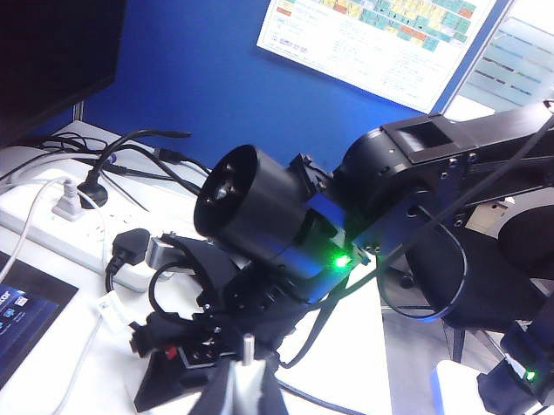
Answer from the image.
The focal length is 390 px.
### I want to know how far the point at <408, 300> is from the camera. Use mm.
1760 mm

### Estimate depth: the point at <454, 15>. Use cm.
55.7 cm

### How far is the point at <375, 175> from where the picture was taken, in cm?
23.4 cm

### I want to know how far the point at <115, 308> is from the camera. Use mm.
369 mm

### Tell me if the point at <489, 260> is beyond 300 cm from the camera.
no

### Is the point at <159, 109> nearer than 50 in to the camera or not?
yes

